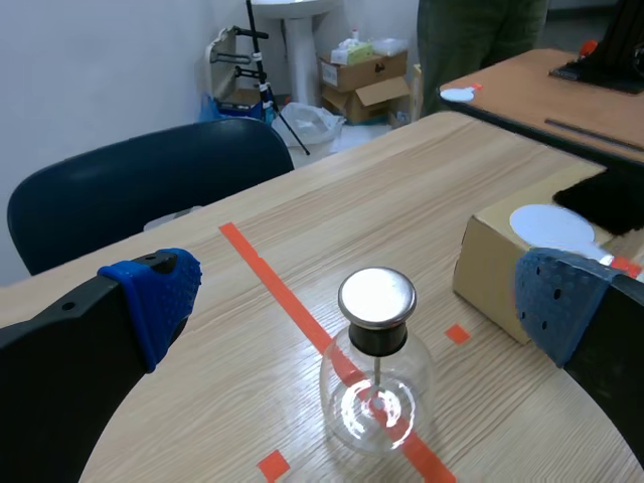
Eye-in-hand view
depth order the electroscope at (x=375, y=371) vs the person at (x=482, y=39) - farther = The person.
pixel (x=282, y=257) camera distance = 50.3cm.
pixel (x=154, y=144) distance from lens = 62.9cm.
